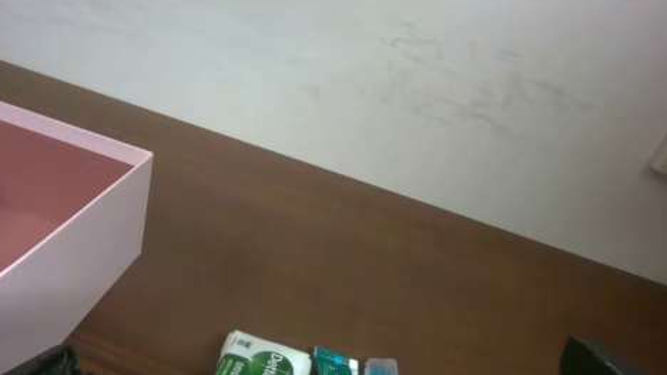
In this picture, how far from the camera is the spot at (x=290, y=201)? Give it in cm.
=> 52.6
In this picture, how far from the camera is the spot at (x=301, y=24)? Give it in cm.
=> 57.0
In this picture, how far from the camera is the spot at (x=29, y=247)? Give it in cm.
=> 33.3
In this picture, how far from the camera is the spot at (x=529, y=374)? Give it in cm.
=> 39.1
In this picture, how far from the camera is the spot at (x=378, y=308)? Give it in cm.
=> 40.4
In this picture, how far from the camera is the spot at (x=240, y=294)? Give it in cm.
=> 36.4
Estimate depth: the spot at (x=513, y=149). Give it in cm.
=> 60.6
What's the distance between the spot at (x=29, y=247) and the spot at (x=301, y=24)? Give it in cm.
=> 39.0
